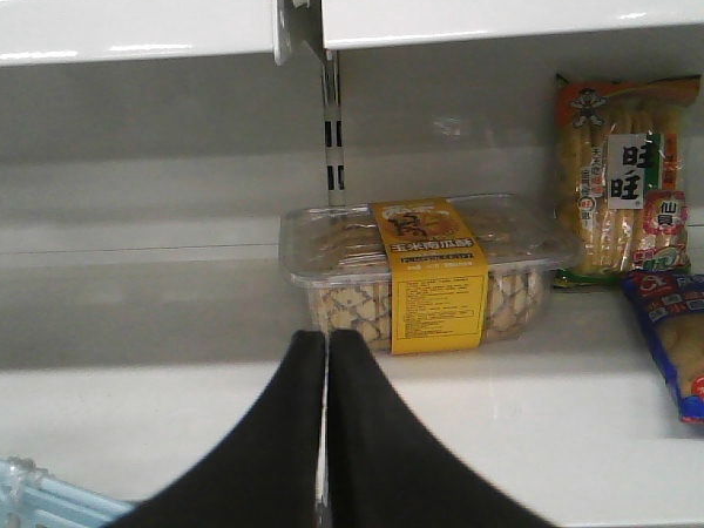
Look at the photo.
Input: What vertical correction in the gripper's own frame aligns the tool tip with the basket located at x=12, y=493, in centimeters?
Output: Down 13.5 cm
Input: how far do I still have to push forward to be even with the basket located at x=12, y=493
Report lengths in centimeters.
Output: Approximately 10.2 cm
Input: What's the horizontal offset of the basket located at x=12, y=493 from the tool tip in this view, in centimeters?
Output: Left 14.4 cm
